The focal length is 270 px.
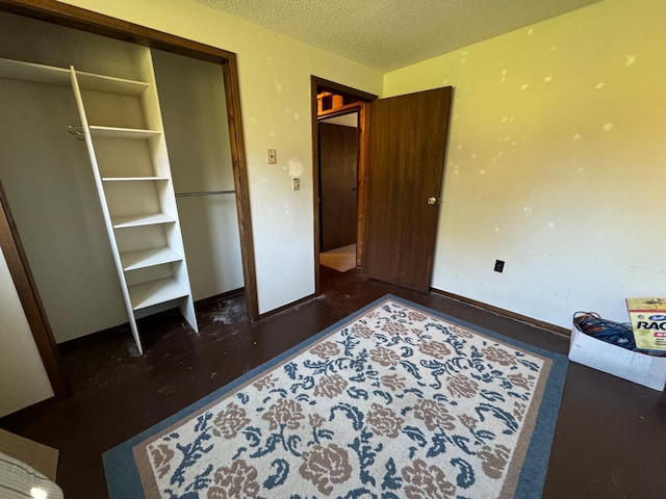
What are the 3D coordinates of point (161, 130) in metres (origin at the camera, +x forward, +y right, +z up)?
(1.79, -1.12, 0.78)

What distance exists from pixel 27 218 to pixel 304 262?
6.33 feet

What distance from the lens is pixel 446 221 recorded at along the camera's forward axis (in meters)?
2.68

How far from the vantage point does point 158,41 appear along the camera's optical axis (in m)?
1.57

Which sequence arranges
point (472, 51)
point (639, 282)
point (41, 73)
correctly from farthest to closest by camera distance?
1. point (472, 51)
2. point (639, 282)
3. point (41, 73)

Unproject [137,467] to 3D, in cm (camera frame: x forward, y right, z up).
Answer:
(121, -86, -96)

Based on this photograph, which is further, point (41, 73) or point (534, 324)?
point (534, 324)

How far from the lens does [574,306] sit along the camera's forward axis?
2100mm

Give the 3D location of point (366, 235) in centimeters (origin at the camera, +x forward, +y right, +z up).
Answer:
(326, 40, 17)

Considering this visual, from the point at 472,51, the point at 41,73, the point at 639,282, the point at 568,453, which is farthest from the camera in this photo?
the point at 472,51

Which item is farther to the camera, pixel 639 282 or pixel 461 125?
pixel 461 125

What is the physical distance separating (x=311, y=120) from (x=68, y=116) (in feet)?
5.48

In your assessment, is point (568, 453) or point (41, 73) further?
point (41, 73)

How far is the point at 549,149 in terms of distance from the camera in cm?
201

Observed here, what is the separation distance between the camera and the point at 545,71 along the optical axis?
6.39 ft

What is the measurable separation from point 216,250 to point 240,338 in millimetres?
980

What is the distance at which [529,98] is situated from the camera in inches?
80.4

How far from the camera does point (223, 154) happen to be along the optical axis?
8.42 feet

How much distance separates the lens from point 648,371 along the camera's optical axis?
5.30 ft

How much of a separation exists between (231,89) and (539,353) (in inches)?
112

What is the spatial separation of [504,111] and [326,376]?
2.39 meters

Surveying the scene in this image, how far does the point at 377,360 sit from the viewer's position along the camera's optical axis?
1.87 metres

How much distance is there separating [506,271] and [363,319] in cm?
131
